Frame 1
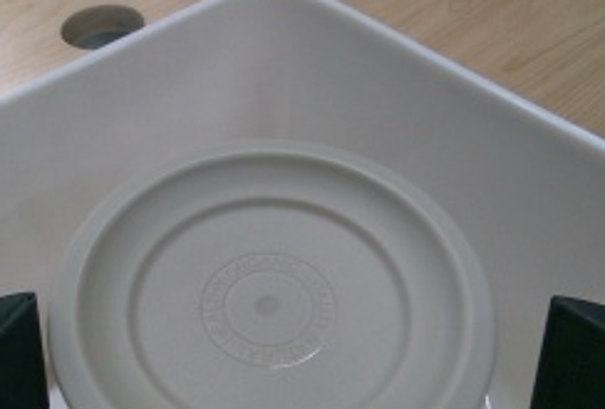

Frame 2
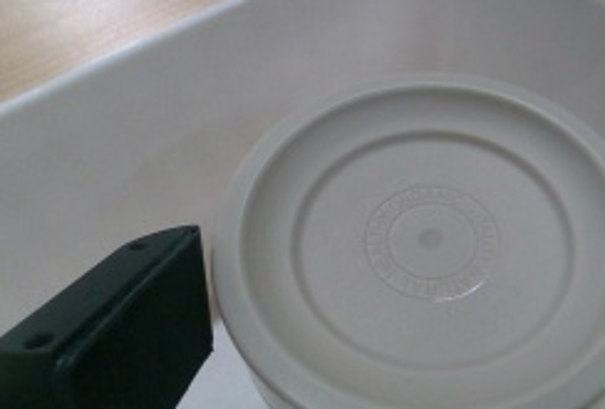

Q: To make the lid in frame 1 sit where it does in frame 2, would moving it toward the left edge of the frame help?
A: no
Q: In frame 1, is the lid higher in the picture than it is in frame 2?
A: no
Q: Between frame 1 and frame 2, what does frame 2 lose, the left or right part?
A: right
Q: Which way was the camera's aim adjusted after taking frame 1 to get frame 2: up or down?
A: down
